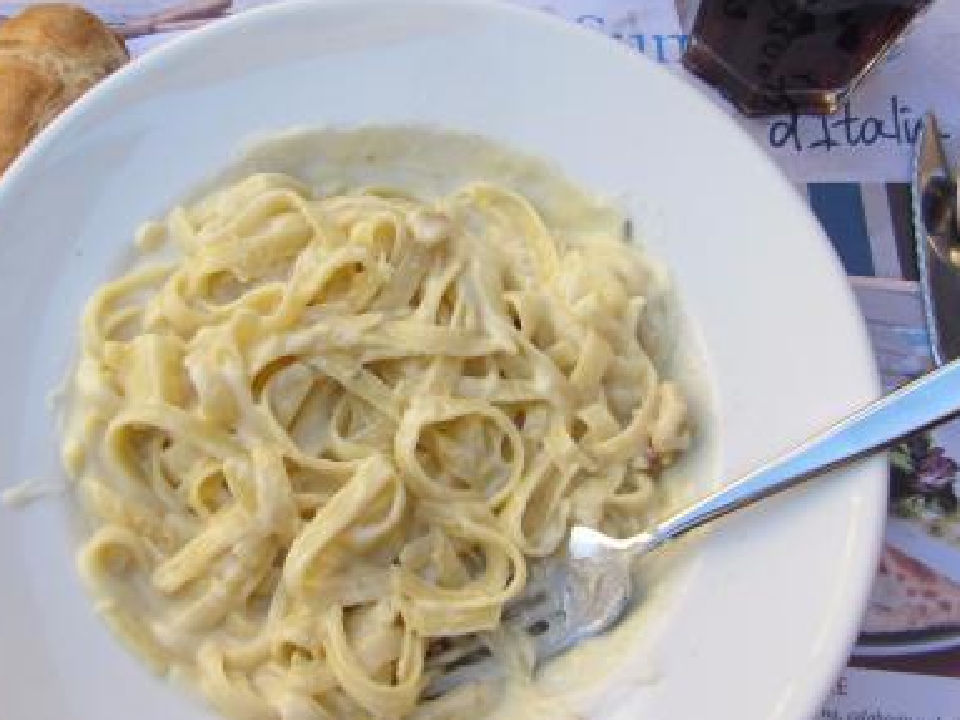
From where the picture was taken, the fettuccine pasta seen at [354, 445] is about 405 mm away.
